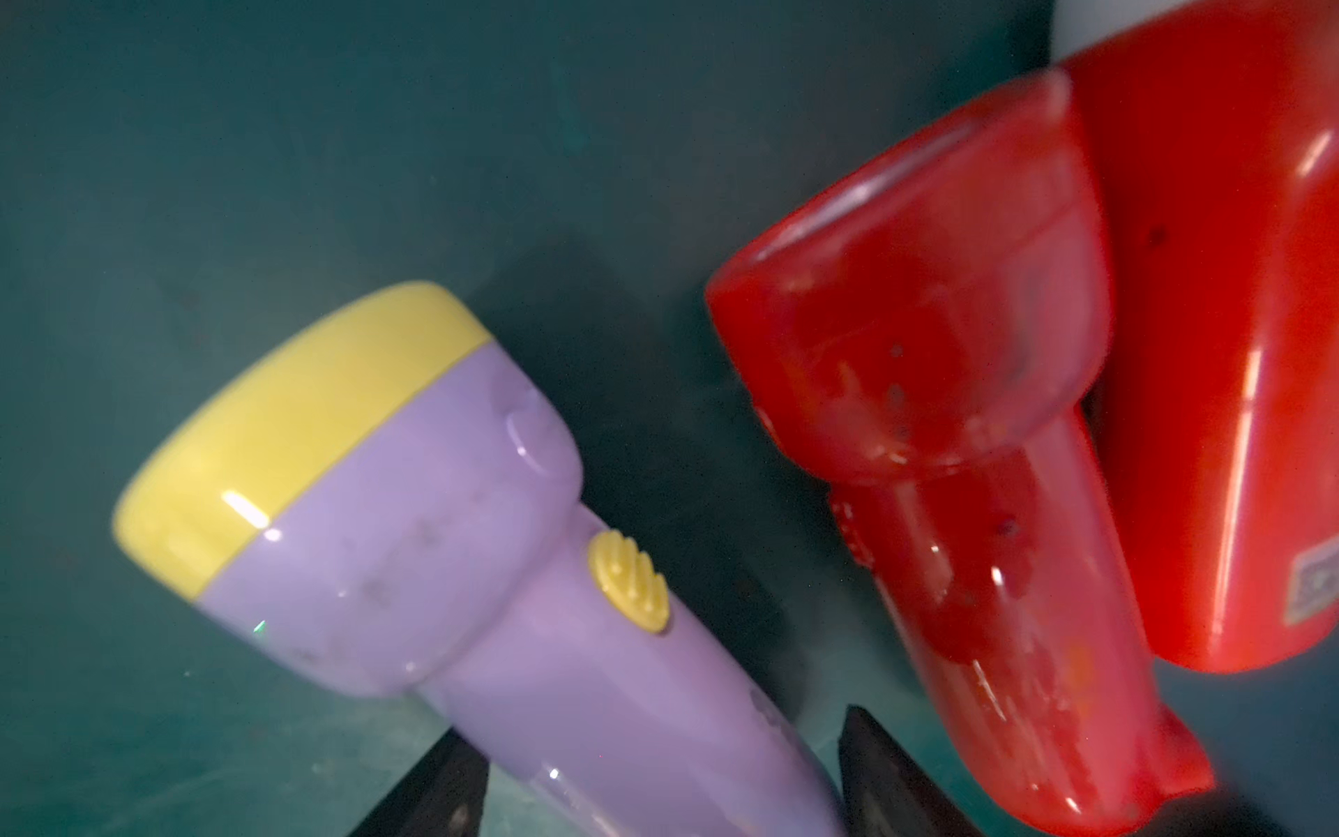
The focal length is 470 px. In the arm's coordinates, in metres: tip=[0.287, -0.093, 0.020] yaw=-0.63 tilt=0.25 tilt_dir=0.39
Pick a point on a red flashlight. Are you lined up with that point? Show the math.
Red flashlight: at (909, 350)
Where the gripper would land: (656, 672)
Error right in the picture ≈ 0.024 m
Error up in the picture ≈ 0.068 m
Picture right, in the arm's axes = (cos(yaw), sin(yaw)) = (cos(-0.63), sin(-0.63)) = (0.808, -0.589)
Picture up, in the arm's axes = (-sin(yaw), cos(yaw)) = (0.589, 0.808)
Move = error right × picture right + error up × picture up = 0.024 × (0.808, -0.589) + 0.068 × (0.589, 0.808) = (0.059, 0.041) m
Goal = tip + move = (0.287, -0.093) + (0.059, 0.041) = (0.346, -0.052) m
Distance to move = √(0.059² + 0.041²) = 0.072 m
Lined up (within 0.02 m)? 0.072 ≥ 0.02, so no
